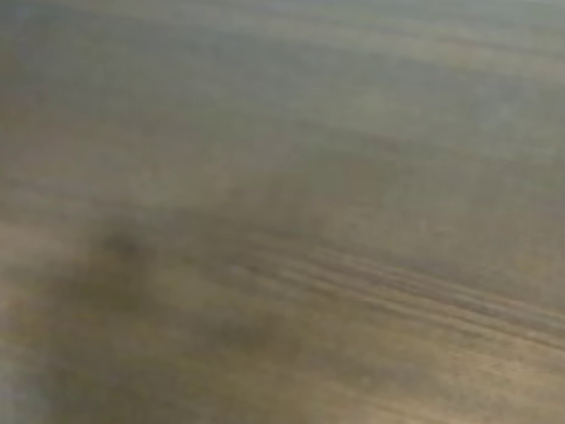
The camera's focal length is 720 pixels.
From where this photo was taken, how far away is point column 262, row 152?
Roughly 62.7 cm
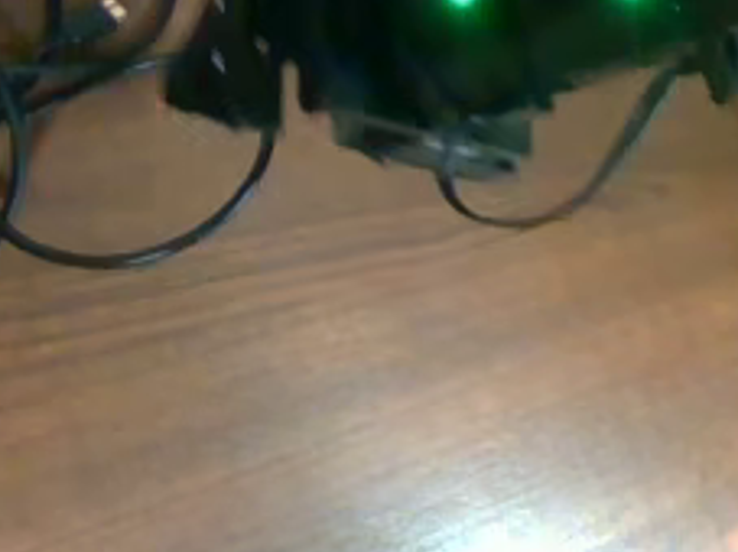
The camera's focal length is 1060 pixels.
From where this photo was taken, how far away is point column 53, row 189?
Roughly 47.5 cm
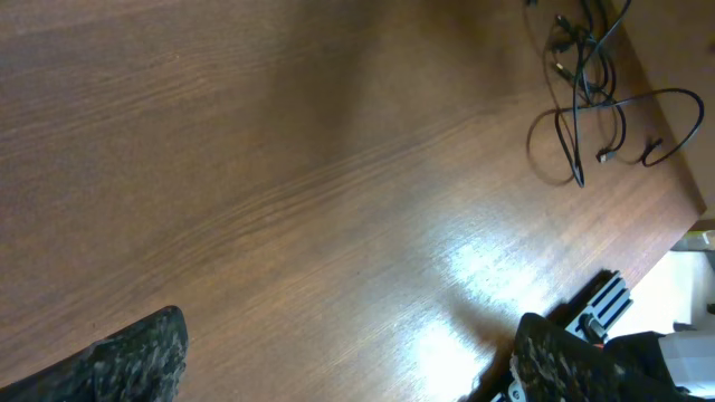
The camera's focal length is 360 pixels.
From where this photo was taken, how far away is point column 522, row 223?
Roughly 54.9 cm
